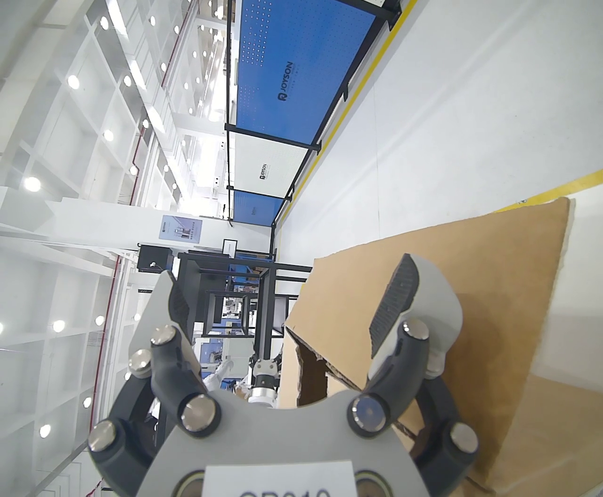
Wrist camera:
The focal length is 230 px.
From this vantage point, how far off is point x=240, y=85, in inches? 80.6 inches
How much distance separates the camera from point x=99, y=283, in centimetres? 477.6 centimetres
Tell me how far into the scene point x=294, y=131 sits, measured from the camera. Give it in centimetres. 262.0 centimetres
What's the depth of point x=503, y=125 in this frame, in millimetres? 761 millimetres
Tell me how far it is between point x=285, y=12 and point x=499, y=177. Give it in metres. 1.765 metres
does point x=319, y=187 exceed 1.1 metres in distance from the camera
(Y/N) Y
